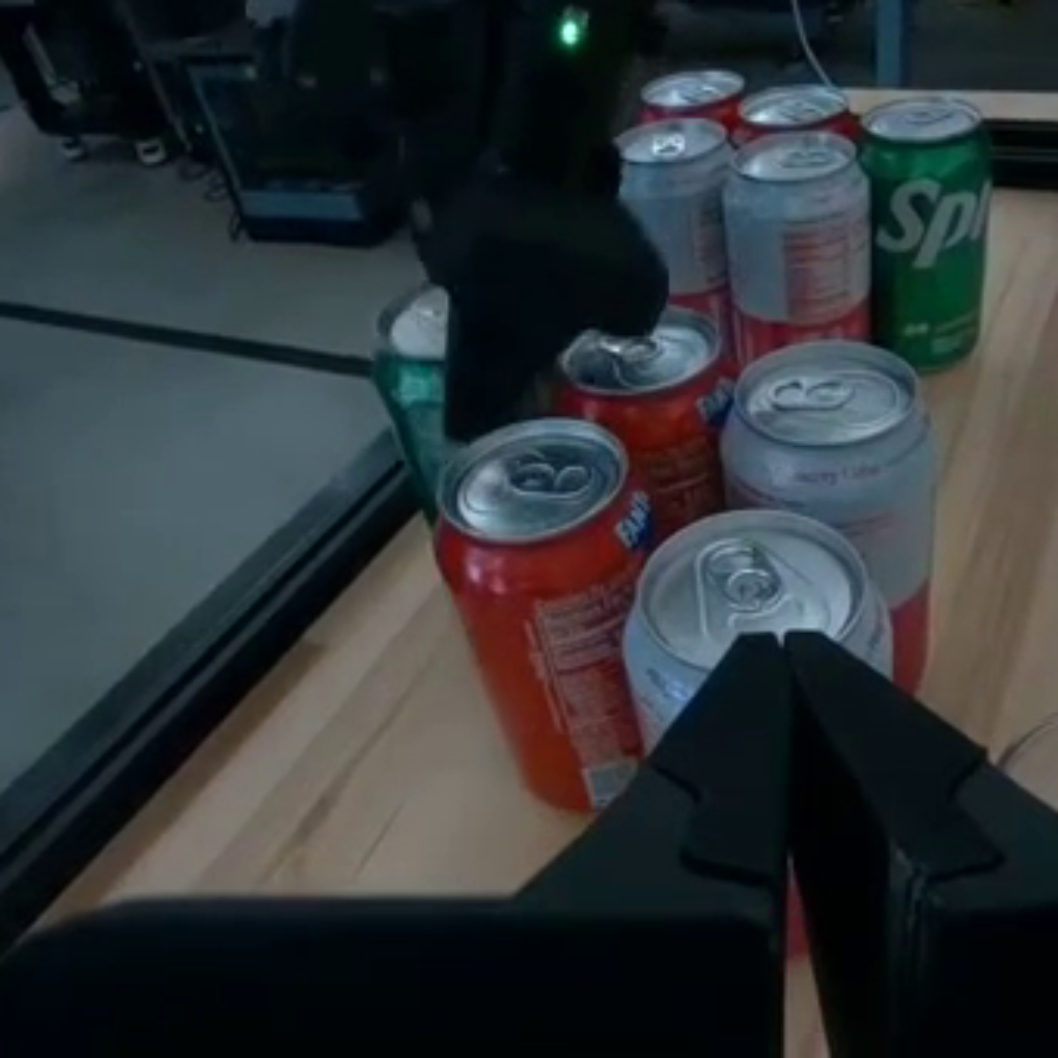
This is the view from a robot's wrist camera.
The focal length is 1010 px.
> What is the depth of the silver can @ (754,574) relative to the green can @ (928,169), as seen from the camera: farther or closer?
(A) closer
(B) farther
A
> Please say whether the green can @ (928,169) is too wide for gripper fingers that open to 5 inches.
(A) Yes
(B) No
B
> In the wrist camera image, does the silver can @ (754,574) need to be moved right or left to be at the green can @ (928,169)?
(A) left
(B) right
B
> What vertical direction in the picture is the silver can @ (754,574) from the green can @ (928,169), up or down?
(A) down
(B) up
A
> As the camera sees it, how much left or right, up or down, and forward or back does the red soda can @ (798,191) need to travel to get to the silver can @ (754,574)?
(A) right by 1 inch, then up by 6 inches, then back by 7 inches
(B) left by 1 inch, then up by 6 inches, then back by 7 inches
(C) left by 1 inch, then down by 6 inches, then back by 7 inches
(D) right by 1 inch, then down by 6 inches, then back by 7 inches
C
